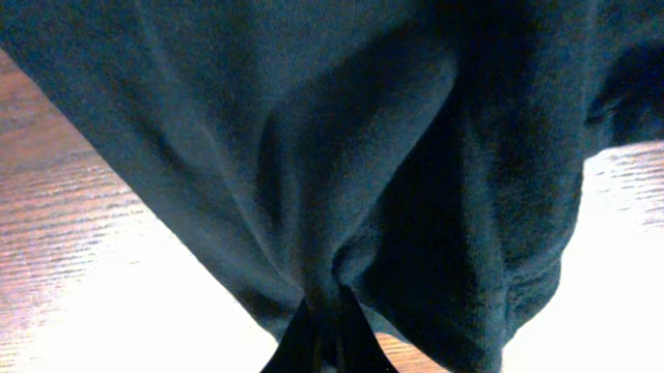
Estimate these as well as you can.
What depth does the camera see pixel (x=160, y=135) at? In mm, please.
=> ~78 millimetres
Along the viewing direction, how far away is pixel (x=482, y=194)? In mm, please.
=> ~83 millimetres
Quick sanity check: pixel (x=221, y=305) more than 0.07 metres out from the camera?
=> yes
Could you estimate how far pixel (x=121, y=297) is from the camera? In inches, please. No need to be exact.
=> ~4 inches
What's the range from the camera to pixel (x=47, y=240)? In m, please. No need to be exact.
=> ~0.09 metres
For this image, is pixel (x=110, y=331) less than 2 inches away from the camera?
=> no
